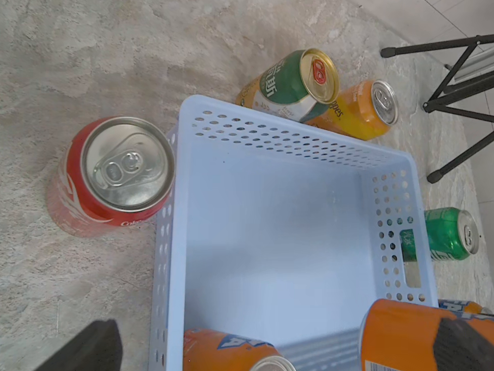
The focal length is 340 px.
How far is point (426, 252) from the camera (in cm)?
42.7
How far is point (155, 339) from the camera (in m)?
0.269
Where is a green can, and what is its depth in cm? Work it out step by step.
Position in the image: (295, 90)
Edge pixels: (271, 66), (311, 118)
Apparent span = sqrt((311 - 271)**2 + (118 - 66)**2) = 66 px
Real span ~ 6.2 cm
Depth = focal length * real span / apparent span = 340 * 6.2 / 66 = 31.9 cm
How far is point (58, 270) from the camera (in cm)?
25.6
